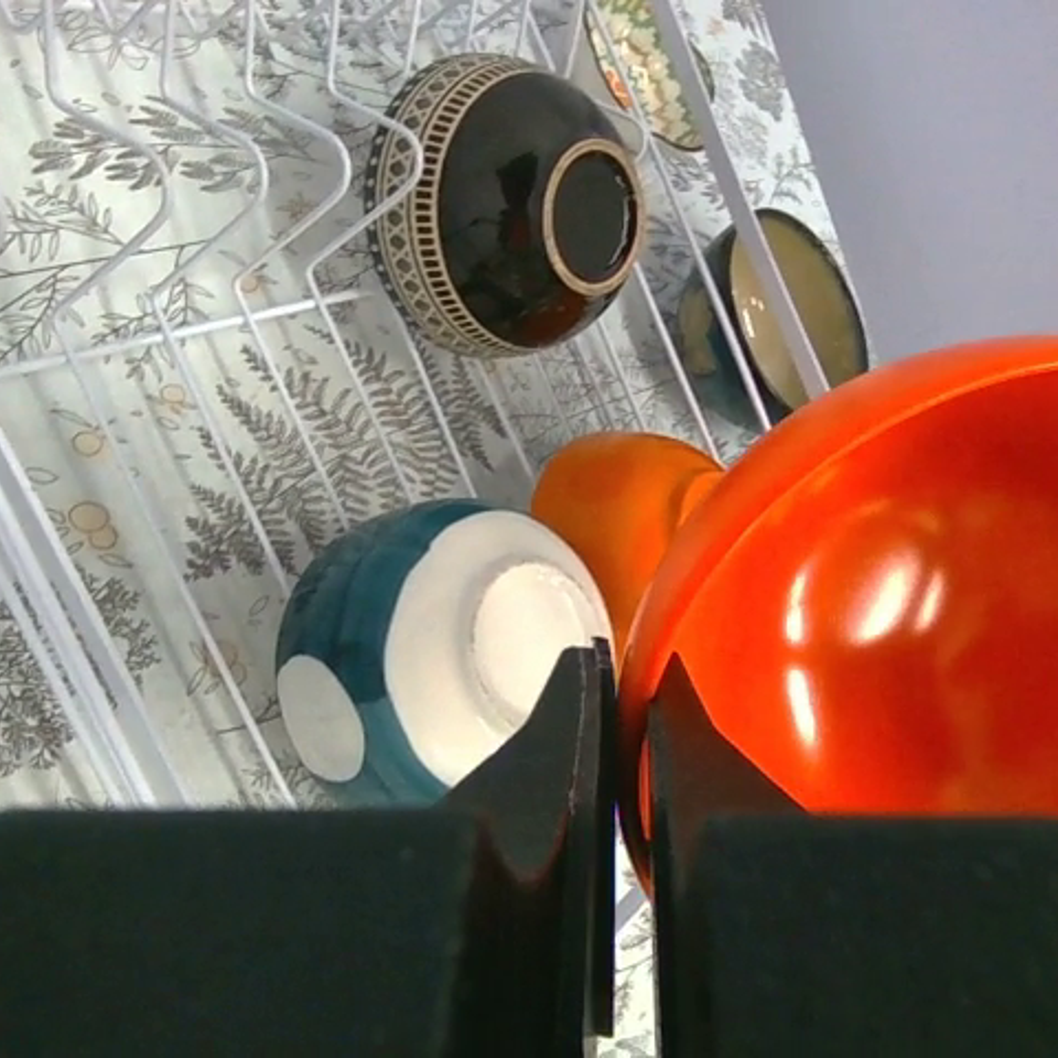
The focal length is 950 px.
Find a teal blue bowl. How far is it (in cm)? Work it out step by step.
Pixel: (446, 600)
Endpoints: (300, 758), (539, 523)
Apparent size = √((539 − 300)² + (758 − 523)²) = 335 px
True size ≈ 10.5 cm
Depth = focal length × true size / apparent size = 950 × 10.5 / 335 = 29.8 cm
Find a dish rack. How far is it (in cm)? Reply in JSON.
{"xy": [76, 386], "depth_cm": 30.0}
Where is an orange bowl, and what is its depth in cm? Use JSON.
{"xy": [964, 571], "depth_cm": 16.8}
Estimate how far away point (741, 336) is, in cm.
46.0
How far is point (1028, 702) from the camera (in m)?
0.171
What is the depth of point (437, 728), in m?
0.273
